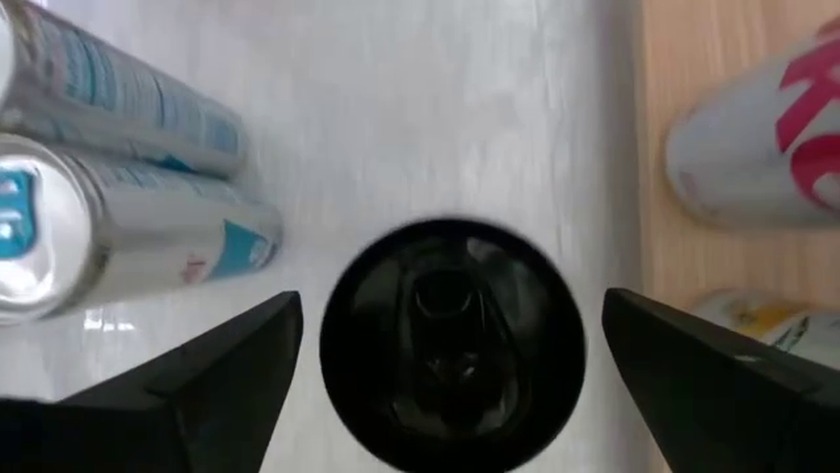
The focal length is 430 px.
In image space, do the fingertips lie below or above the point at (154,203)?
below

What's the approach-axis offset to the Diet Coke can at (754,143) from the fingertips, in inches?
1.5

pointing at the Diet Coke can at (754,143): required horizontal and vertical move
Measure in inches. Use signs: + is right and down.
+3.8, -1.4

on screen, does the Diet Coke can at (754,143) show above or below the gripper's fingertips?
above

